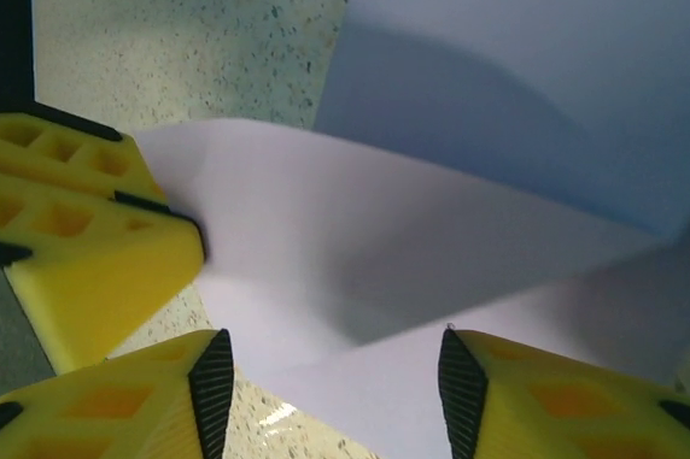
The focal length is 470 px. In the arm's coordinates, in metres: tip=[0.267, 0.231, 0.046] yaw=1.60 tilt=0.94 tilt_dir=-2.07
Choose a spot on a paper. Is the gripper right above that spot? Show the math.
Paper: at (524, 47)
Spot straight below the gripper: (449, 313)
Error right in the image: about 0.018 m
Error up in the image: about 0.063 m
Image right, in the arm's axes = (cos(yaw), sin(yaw)) = (cos(1.60), sin(1.60)) = (-0.029, 1.000)
Image up, in the arm's axes = (-sin(yaw), cos(yaw)) = (-1.000, -0.029)
Move = error right * image right + error up * image up = 0.018 * (-0.029, 1.000) + 0.063 * (-1.000, -0.029) = (-0.064, 0.016) m
Goal = tip + move = (0.267, 0.231) + (-0.064, 0.016) = (0.203, 0.247) m
Length of the move = sqrt((-0.064)^2 + 0.016^2) = 0.066 m
Lined up (within 0.02 m)? 0.066 >= 0.02, so no
